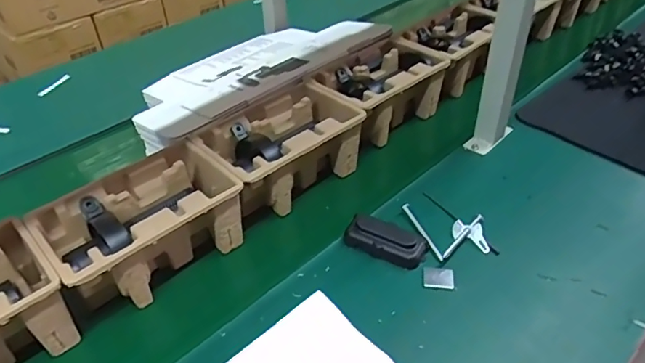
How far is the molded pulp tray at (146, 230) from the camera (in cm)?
63.3
